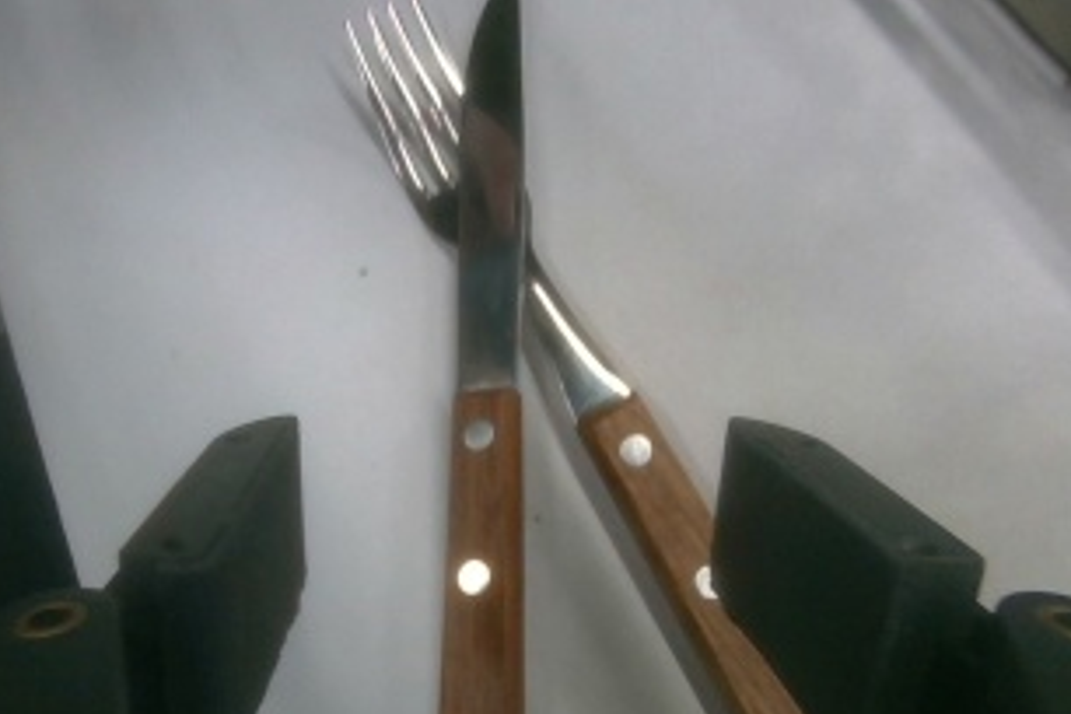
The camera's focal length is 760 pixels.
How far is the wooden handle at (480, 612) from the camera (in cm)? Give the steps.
True span ≈ 1.3 cm
Opposite edges: (446, 612), (519, 612)
Apparent span = 519 − 446 = 73 px
Depth = focal length × true span ÷ apparent span = 760 × 1.3 ÷ 73 = 13.5 cm
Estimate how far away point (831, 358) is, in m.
0.155
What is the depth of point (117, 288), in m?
0.176
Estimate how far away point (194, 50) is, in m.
0.193
